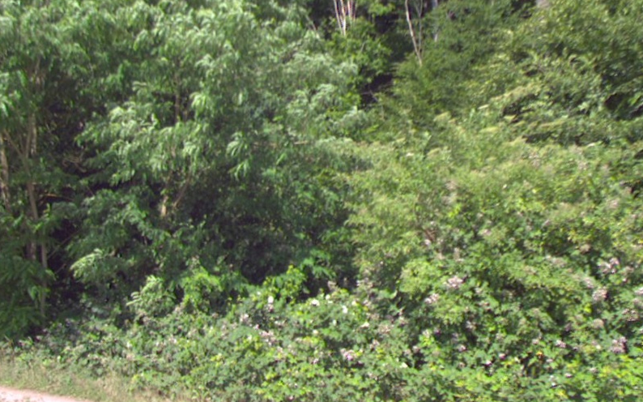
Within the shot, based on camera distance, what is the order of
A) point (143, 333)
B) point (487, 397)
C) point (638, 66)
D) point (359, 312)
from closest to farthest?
1. point (487, 397)
2. point (359, 312)
3. point (143, 333)
4. point (638, 66)

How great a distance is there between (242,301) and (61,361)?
3.75 m

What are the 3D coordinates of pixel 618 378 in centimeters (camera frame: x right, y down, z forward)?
(399, 238, 1151)

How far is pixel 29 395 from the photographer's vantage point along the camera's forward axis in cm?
1475

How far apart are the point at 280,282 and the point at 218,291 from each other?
125cm

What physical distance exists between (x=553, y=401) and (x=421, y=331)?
238 centimetres

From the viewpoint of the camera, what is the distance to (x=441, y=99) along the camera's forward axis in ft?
96.2

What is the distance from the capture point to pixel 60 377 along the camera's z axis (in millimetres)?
14682

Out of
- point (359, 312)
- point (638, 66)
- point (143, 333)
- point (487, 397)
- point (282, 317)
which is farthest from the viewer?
point (638, 66)

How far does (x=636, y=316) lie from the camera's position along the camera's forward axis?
11881 mm

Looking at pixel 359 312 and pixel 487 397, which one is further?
pixel 359 312

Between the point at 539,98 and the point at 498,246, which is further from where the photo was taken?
the point at 539,98

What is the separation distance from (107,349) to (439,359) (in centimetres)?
656

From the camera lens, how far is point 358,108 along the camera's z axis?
1573 cm

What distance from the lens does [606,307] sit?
40.4 ft

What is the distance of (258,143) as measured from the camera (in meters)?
15.2

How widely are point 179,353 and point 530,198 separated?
664 cm

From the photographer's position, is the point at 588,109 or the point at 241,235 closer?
the point at 588,109

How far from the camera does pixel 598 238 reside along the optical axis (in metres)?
12.7

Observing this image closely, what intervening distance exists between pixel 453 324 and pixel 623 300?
8.28 feet

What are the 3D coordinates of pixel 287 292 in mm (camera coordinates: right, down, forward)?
(-710, 1826, 16562)

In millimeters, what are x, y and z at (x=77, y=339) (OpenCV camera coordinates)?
(-5090, 2813, 16256)

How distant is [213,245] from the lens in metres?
16.8
